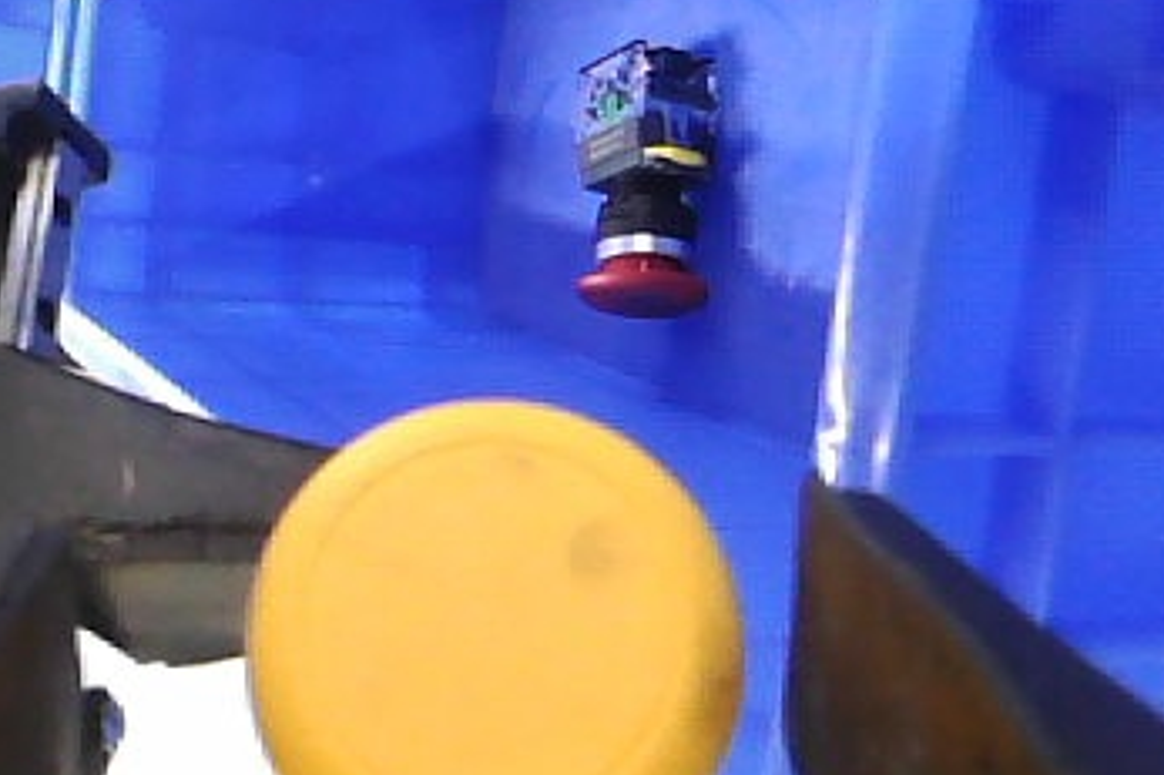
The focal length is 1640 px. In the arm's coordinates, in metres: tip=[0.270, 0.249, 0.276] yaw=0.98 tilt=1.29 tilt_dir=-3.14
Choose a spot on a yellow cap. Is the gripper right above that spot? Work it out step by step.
Yellow cap: at (494, 645)
Going straight down, the gripper lands at: (1143, 721)
Gap right in the picture ~ 0.015 m, ignoring height (the point only appears left of the landing spot because of the viewpoint)
Gap up in the picture ~ -0.006 m, ignoring height (the point only appears above the landing spot because of the viewpoint)
Picture right, in the arm's axes = (cos(yaw), sin(yaw)) = (cos(0.98), sin(0.98)) = (0.557, 0.830)
Picture up, in the arm's axes = (-sin(yaw), cos(yaw)) = (-0.830, 0.557)
Move = gap right * picture right + gap up * picture up = 0.015 * (0.557, 0.830) + (-0.006) * (-0.830, 0.557) = (0.013, 0.009) m
Target = tip + move = (0.270, 0.249) + (0.013, 0.009) = (0.283, 0.258) m
Length of the move = sqrt(0.013**2 + 0.009**2) = 0.016 m
Lined up (within 0.02 m)? 0.016 < 0.02, so yes
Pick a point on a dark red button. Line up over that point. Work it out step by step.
Dark red button: at (639, 223)
Going straight down, the gripper lands at: (1143, 721)
Gap right in the picture ~ -0.259 m
Gap up in the picture ~ 0.225 m
Picture right, in the arm's axes = (cos(yaw), sin(yaw)) = (cos(0.98), sin(0.98)) = (0.557, 0.830)
Picture up, in the arm's axes = (-sin(yaw), cos(yaw)) = (-0.830, 0.557)
Move = gap right * picture right + gap up * picture up = -0.259 * (0.557, 0.830) + 0.225 * (-0.830, 0.557) = (-0.331, -0.090) m
Target = tip + move = (0.270, 0.249) + (-0.331, -0.090) = (-0.061, 0.159) m
Length of the move = sqrt((-0.331)**2 + (-0.090)**2) = 0.343 m
Lined up to begin with (within 0.02 m)? 0.343 >= 0.02, so no
